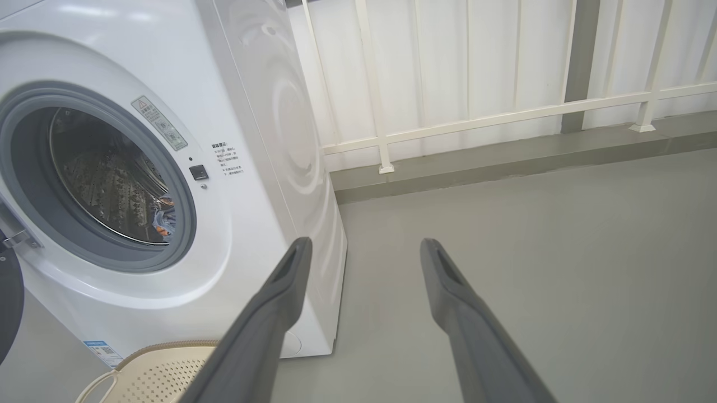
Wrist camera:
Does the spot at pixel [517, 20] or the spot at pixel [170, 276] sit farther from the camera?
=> the spot at pixel [517, 20]
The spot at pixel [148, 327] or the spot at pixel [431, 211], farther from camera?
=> the spot at pixel [431, 211]
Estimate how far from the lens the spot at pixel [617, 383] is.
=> 46.6 cm
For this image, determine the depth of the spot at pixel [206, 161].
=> 41.3 cm
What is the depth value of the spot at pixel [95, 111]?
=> 37.7 cm
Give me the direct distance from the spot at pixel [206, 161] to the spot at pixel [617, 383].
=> 79.2 cm
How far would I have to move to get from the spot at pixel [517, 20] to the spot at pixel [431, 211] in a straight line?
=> 85.8 cm
